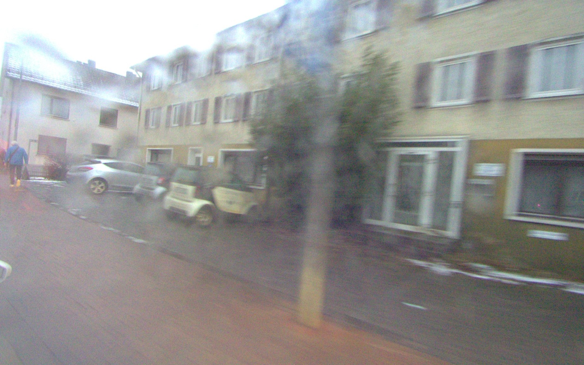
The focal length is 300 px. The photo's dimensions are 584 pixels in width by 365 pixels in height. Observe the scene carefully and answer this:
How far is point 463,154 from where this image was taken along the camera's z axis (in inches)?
291

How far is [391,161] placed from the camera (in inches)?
416

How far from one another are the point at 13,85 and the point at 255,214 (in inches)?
847

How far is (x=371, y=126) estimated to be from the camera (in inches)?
267

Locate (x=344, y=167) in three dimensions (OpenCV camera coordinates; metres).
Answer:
(1.26, -0.55, 7.43)

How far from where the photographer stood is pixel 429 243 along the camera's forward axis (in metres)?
6.74

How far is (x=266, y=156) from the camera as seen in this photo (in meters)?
9.26

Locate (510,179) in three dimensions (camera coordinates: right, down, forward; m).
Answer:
(5.17, -0.24, 7.14)

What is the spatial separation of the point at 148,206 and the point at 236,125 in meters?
5.24

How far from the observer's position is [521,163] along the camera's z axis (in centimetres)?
715

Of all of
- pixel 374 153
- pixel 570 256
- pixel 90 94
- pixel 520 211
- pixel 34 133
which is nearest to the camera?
pixel 570 256

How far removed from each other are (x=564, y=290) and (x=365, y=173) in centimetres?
441

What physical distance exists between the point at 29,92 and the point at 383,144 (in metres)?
24.2

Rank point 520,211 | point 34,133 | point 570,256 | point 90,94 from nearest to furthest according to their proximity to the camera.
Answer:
1. point 570,256
2. point 520,211
3. point 34,133
4. point 90,94

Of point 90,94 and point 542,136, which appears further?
point 90,94

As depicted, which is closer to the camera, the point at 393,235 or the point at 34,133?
the point at 393,235

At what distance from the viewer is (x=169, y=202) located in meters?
8.17

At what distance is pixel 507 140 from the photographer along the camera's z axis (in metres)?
7.23

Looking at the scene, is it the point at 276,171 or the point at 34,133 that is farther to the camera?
the point at 34,133

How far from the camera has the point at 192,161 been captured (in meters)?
16.0

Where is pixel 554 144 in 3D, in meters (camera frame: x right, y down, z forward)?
(5.80, -0.98, 6.67)

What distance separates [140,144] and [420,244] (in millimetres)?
18794

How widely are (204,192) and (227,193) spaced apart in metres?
0.70
